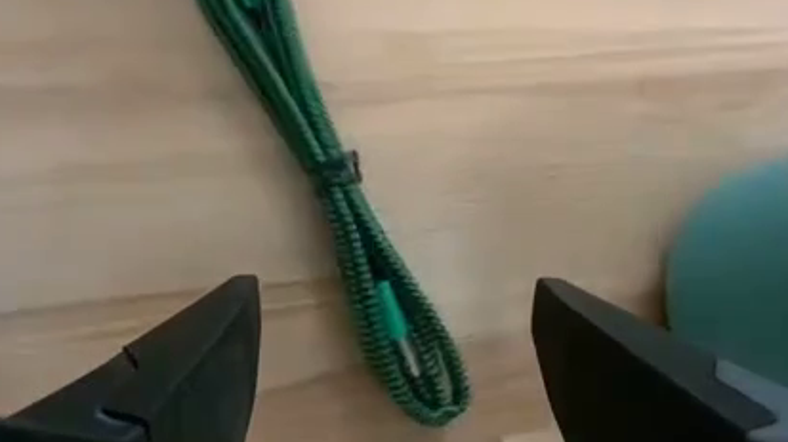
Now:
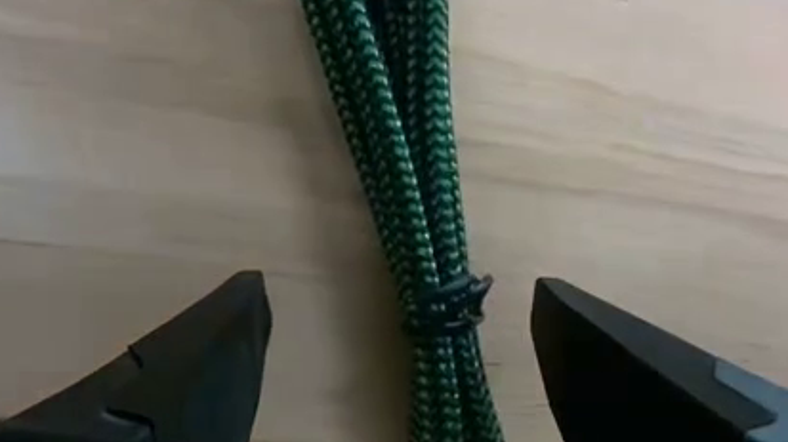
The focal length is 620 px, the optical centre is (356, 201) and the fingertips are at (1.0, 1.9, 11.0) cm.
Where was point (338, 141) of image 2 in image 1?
[253, 101]
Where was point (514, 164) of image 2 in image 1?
[366, 92]
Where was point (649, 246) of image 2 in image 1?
[468, 120]
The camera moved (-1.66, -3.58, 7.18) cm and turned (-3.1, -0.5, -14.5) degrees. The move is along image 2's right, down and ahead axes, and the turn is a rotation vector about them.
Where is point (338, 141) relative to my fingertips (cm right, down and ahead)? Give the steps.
Same point in image 1: (253, 101)
Lens distortion: small
With the camera's turn undone = (253, 101) rotated by (3.1, 0.5, 14.5) degrees = (290, 44)
Parallax in y = 44 - 141 = -97 px
Pixels from centre = 44 - 201 = -157 px
Depth = (focal length * move down - pixels from centre * move ahead) / parallax = (620 * (-3.58) - (-157) * 7.18) / (-97) = (-2219.6 - (-1127.26)) / (-97) = -1092.34 / (-97) = 11.3 cm
Right of the camera = (x - centre x) * depth / focal length = (338 - 356) * 11.3 / 620 = -0.3 cm
Down from the camera = (y - centre y) * depth / focal length = (141 - 201) * 11.3 / 620 = -1.1 cm
From the fingertips = (right, down, depth) - fingertips = (-0.3, -1.1, 11.3) - (1.0, 1.9, 11.0) = (-1.3, -3.0, 0.3) cm
Between the fingers? no
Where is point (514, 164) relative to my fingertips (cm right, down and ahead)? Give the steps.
Same point in image 1: (366, 92)
Lens distortion: small
With the camera's turn undone = (366, 92) rotated by (3.1, 0.5, 14.5) degrees = (403, 64)
Parallax in x = 403 - 514 = -111 px
Pixels from centre = 403 - 356 = 47 px
Depth = (focal length * move right - pixels from centre * move ahead) / parallax = (620 * (-1.66) - 47 * 7.18) / (-111) = (-1029.2 - 337.46) / (-111) = -1366.66 / (-111) = 12.3 cm
Right of the camera = (x - centre x) * depth / focal length = (514 - 356) * 12.3 / 620 = 3.1 cm
Down from the camera = (y - centre y) * depth / focal length = (164 - 201) * 12.3 / 620 = -0.7 cm
From the fingertips = (right, down, depth) - fingertips = (3.1, -0.7, 12.3) - (1.0, 1.9, 11.0) = (2.1, -2.6, 1.3) cm
Between the fingers? no
